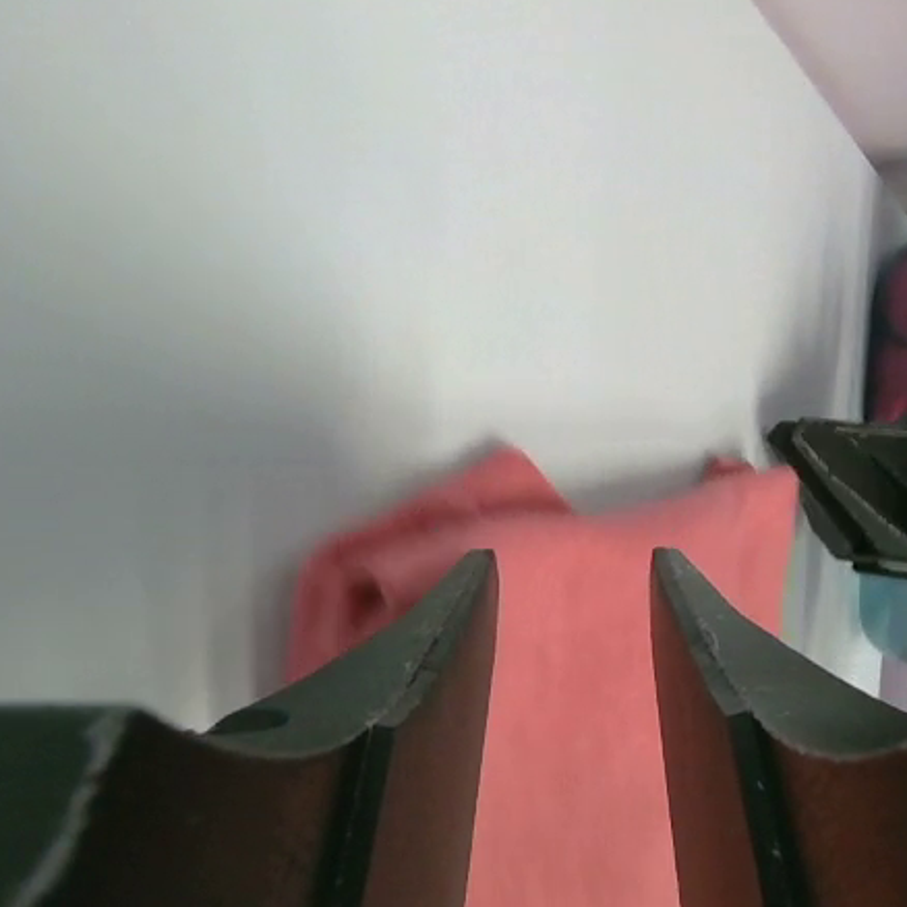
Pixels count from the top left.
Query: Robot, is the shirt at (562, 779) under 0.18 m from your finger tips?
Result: yes
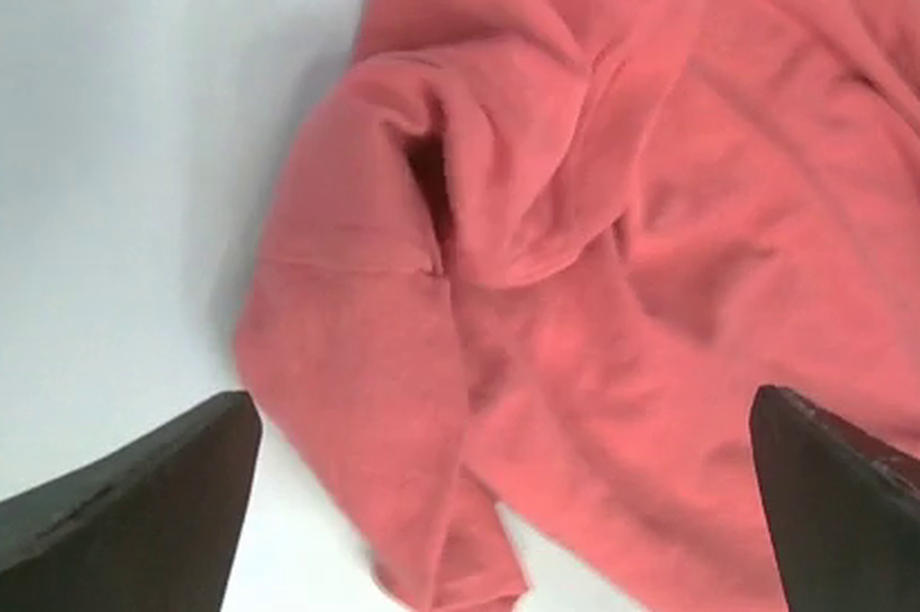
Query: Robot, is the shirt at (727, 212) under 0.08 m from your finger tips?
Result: no
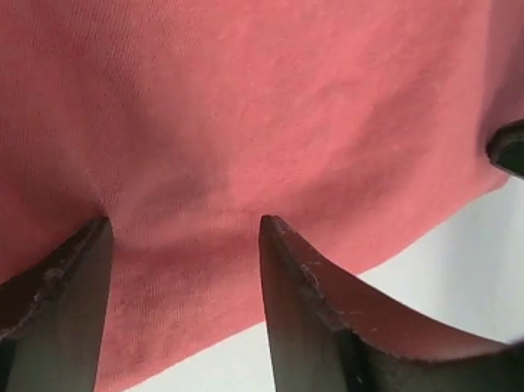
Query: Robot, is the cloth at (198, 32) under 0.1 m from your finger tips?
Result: yes
